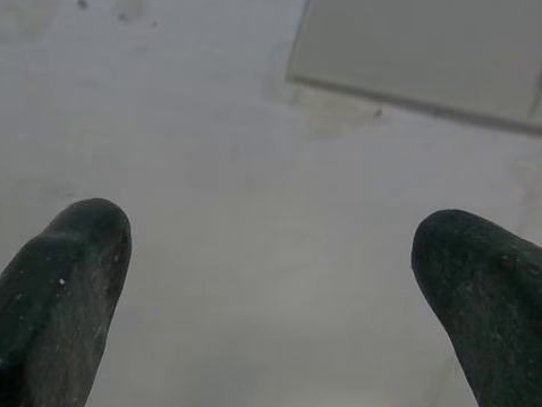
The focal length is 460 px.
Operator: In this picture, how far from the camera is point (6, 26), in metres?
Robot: 0.358 metres
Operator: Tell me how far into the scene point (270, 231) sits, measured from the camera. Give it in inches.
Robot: 18.4 inches
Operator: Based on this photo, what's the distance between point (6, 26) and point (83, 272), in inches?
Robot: 14.8 inches
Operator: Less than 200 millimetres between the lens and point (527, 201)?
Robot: no
